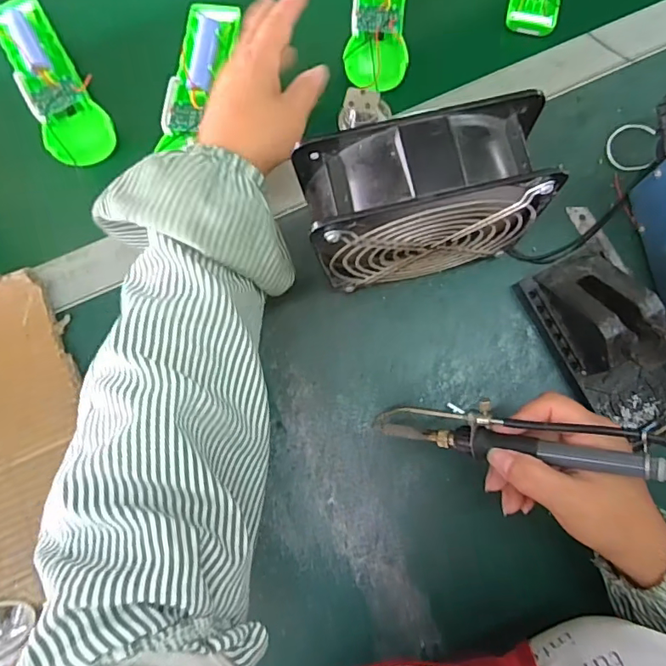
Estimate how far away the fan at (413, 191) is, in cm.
34.7
